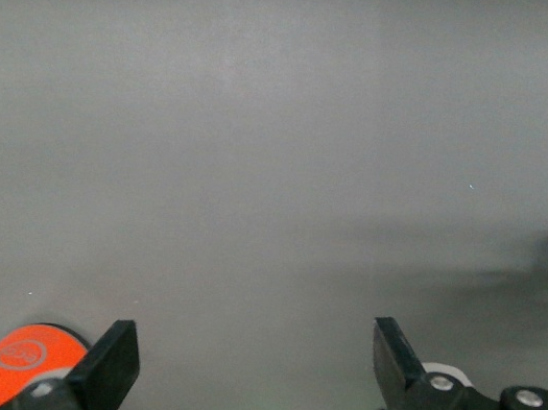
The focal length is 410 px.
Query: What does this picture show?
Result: It shows a mostly empty grey surface with two black gripper fingers at the bottom and a round orange object partly hidden behind the left one.
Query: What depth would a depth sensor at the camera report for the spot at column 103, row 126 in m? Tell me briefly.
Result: Around 0.614 m.
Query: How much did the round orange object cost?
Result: The photo can't tell.
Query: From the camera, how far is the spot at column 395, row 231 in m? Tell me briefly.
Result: 0.597 m from the camera.
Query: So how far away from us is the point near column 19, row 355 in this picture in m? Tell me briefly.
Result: Somewhere near 0.604 m.
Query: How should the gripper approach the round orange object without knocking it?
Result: Open the jaws, move in slowly, and close gently around its sides.
